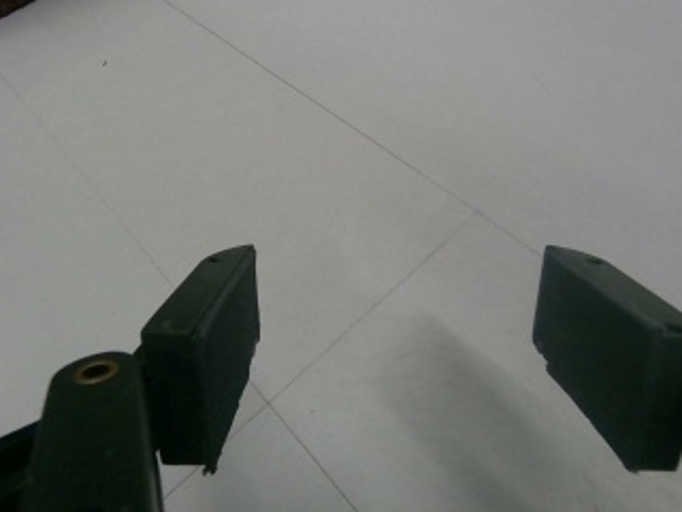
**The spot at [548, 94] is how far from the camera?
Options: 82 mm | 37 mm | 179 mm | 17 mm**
179 mm

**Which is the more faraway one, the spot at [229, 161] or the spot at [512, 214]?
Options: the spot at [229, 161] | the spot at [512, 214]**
the spot at [229, 161]

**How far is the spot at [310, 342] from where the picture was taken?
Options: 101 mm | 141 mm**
141 mm

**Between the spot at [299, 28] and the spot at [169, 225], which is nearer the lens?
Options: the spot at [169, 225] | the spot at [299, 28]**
the spot at [169, 225]

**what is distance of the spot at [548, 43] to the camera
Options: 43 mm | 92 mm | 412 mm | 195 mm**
195 mm

